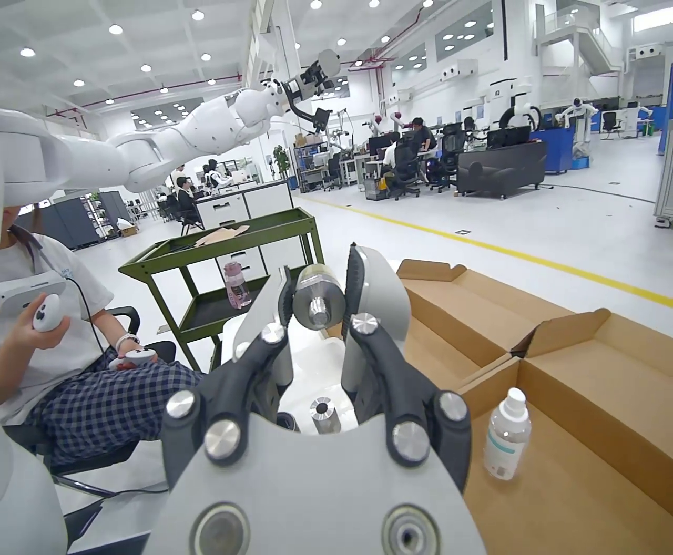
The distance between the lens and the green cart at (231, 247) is 932 millimeters.
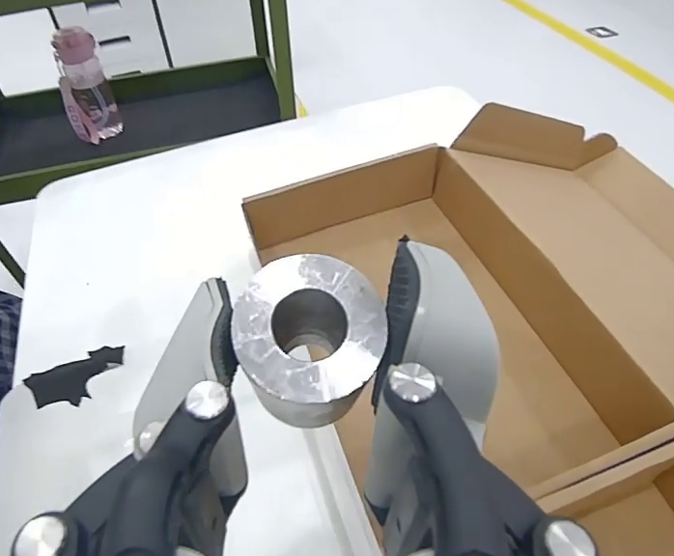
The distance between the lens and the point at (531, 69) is 1897 millimeters.
